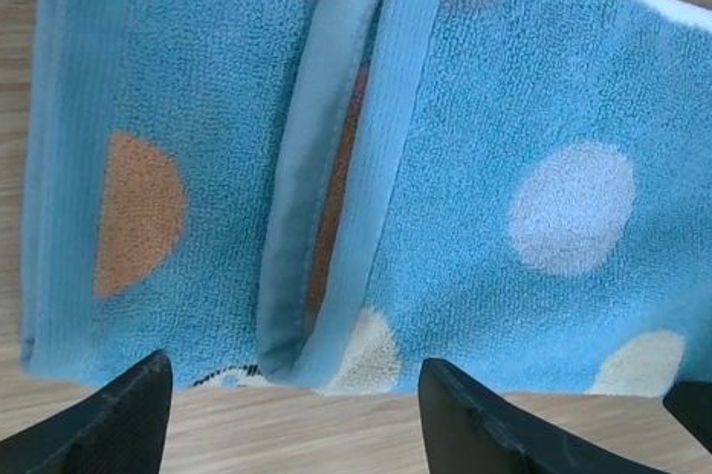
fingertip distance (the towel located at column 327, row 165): 2.1 inches
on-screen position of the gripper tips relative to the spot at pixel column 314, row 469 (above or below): above
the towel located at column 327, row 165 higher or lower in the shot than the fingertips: higher
